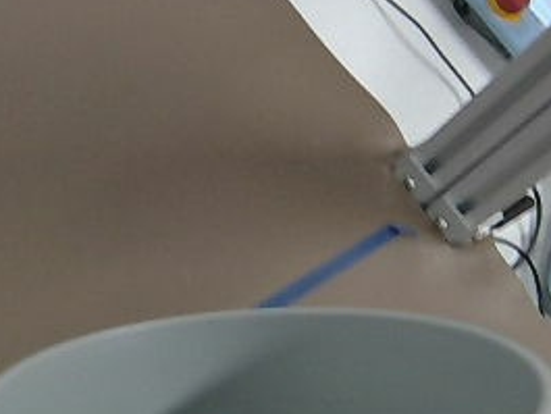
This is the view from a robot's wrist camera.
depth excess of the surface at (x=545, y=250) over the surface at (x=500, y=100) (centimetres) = 23.5
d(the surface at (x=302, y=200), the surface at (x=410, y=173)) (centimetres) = 7.5
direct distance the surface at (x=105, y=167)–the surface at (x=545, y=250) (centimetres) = 39.7
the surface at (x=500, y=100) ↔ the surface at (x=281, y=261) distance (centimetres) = 15.1
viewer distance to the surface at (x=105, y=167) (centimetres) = 53.6
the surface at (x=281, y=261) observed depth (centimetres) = 55.7
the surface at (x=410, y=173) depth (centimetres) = 61.1
